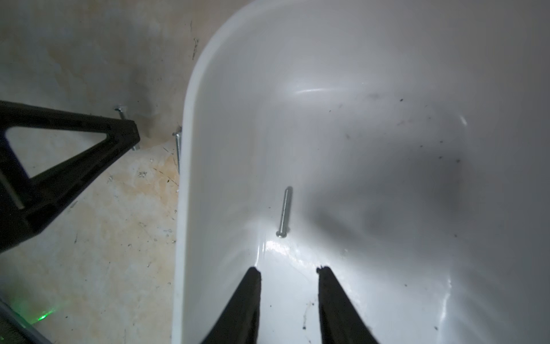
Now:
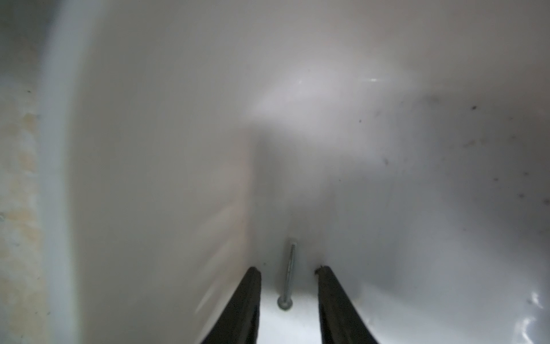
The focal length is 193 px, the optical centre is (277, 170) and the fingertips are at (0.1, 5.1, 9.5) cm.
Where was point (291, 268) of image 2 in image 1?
[286, 207]
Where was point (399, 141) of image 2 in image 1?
[355, 123]
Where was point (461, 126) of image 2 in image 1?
[394, 112]
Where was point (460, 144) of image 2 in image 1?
[395, 123]
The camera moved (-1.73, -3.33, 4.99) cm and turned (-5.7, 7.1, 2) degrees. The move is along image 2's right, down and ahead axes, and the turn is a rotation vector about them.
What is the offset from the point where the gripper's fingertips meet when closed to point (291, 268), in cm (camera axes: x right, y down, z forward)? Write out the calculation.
In image 1: (286, 207)
Lens distortion: small
Corrected for the turn = (286, 207) rotated by (5.7, -7.1, -2) degrees = (263, 188)
Shift in y = 188 - 268 = -80 px
Pixels from centre = 188 - 170 = 18 px
Depth = (focal length · move down - pixels from centre · move ahead) / shift = (193 · (-3.33) - 18 · 4.99) / (-80) = (-642.69 - 89.82) / (-80) = -732.51 / (-80) = 9.2 cm
Right of the camera ≈ 0.7 cm
Down from the camera ≈ 4.4 cm
Offset = (right, down, depth) - fingertips = (0.7, 4.4, 9.2) - (0.1, 5.1, 9.5) = (0.6, -0.7, -0.3) cm
Between the fingers? yes
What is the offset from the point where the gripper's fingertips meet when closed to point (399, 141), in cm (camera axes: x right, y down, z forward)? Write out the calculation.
In image 1: (355, 123)
Lens distortion: small
Corrected for the turn = (355, 123) rotated by (5.7, -7.1, -2) degrees = (328, 102)
Shift in x = 328 - 399 = -71 px
Pixels from centre = 328 - 277 = 51 px
Depth = (focal length · move right - pixels from centre · move ahead) / shift = (193 · (-1.73) - 51 · 4.99) / (-71) = (-333.89 - 254.49) / (-71) = -588.38 / (-71) = 8.3 cm
Right of the camera = (x - centre x) · depth / focal length = (399 - 277) · 8.3 / 193 = 5.2 cm
Down from the camera = (y - centre y) · depth / focal length = (141 - 170) · 8.3 / 193 = -1.2 cm
Offset = (right, down, depth) - fingertips = (5.2, -1.2, 8.3) - (0.1, 5.1, 9.5) = (5.1, -6.3, -1.2) cm
Between the fingers? no
